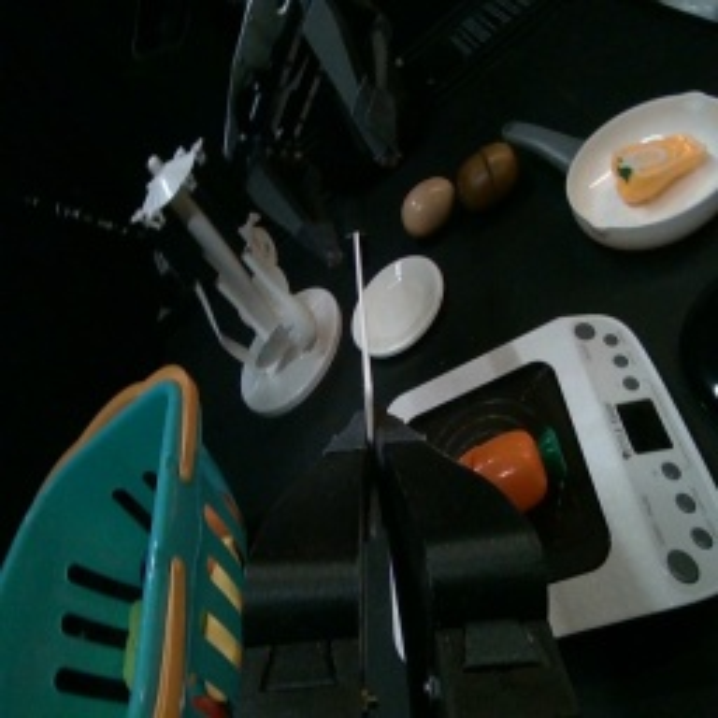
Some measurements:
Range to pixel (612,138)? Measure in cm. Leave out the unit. 42
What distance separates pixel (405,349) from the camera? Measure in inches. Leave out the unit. 18
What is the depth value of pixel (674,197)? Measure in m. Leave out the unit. 0.38
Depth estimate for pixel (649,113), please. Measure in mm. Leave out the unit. 411
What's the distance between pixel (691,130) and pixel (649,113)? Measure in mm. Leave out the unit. 37
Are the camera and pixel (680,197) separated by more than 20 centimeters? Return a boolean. True
